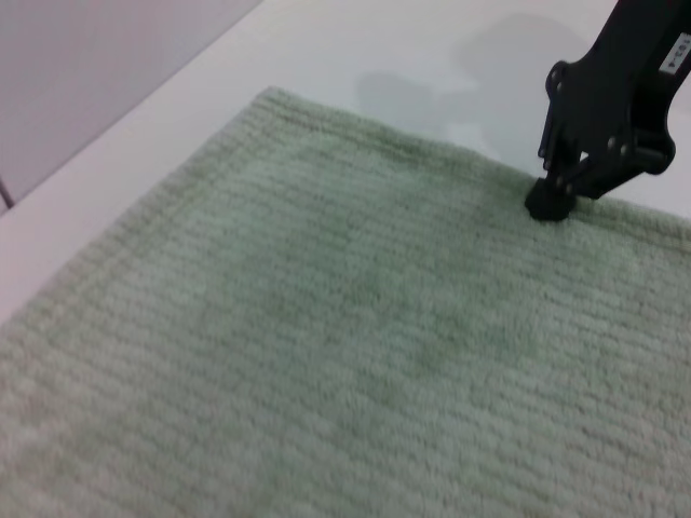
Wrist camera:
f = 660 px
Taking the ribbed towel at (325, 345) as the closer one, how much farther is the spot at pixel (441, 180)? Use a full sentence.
The spot at pixel (441, 180) sits deeper in the scene than the ribbed towel at (325, 345), by 6.6cm.

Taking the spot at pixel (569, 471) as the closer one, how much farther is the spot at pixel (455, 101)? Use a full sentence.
The spot at pixel (455, 101) sits deeper in the scene than the spot at pixel (569, 471), by 15.1cm.

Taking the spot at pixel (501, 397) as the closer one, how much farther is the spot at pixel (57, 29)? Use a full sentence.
The spot at pixel (57, 29) sits deeper in the scene than the spot at pixel (501, 397), by 6.8cm.

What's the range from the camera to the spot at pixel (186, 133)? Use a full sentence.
The camera sees the spot at pixel (186, 133) at a depth of 39.0cm.

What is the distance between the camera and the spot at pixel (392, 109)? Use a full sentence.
From where the picture was taken, the spot at pixel (392, 109) is about 40.1cm away.

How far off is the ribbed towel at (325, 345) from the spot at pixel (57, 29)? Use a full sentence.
The Euclidean distance from the spot at pixel (57, 29) to the ribbed towel at (325, 345) measures 21.6cm.

